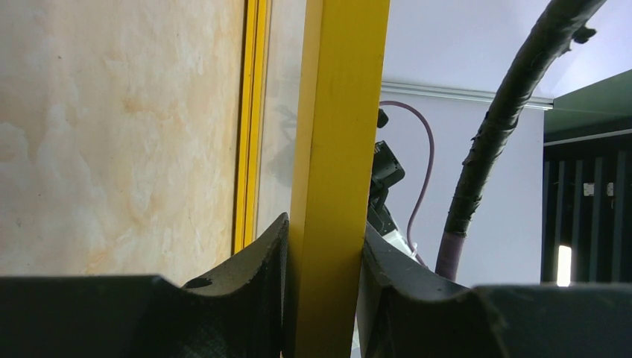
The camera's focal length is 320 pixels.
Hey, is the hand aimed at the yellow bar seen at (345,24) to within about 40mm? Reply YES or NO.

NO

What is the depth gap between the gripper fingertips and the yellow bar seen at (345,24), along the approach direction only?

Around 6mm forward.

